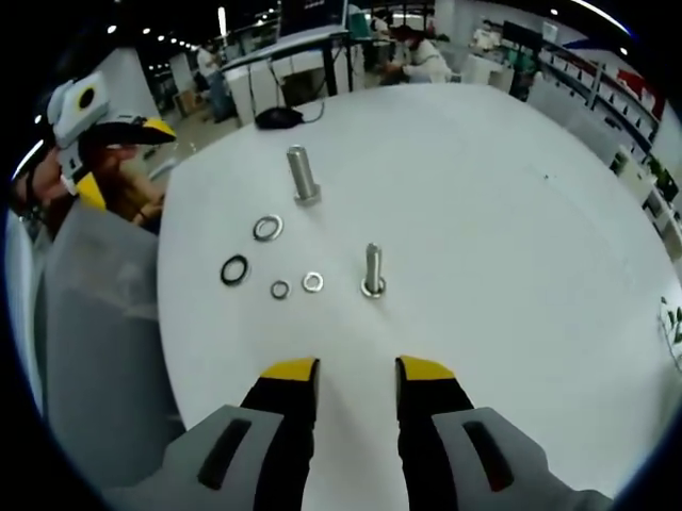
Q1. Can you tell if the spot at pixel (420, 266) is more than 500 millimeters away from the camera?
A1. No

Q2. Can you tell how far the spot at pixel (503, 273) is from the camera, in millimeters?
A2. 181 millimeters from the camera.

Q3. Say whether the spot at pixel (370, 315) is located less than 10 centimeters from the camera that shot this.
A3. No

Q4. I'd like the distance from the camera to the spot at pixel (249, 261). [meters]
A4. The depth is 0.212 meters.

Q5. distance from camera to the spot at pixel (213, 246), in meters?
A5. It's roughly 0.228 meters from the lens.

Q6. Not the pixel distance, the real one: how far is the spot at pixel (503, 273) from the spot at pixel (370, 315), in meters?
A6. roughly 0.136 meters

